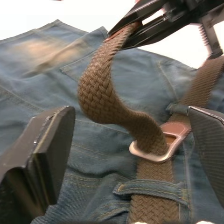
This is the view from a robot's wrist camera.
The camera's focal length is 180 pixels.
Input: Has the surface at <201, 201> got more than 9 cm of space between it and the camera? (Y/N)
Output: Y.
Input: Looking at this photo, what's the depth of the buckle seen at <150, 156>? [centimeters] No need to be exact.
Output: About 18 cm from the camera.
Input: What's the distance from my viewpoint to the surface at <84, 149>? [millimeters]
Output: It's 206 mm away.
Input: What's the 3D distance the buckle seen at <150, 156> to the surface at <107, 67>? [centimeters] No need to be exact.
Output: ~10 cm
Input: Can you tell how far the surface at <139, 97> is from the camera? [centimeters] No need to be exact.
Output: Roughly 28 cm from the viewpoint.
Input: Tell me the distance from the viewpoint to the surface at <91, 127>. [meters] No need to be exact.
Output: Maybe 0.23 m.
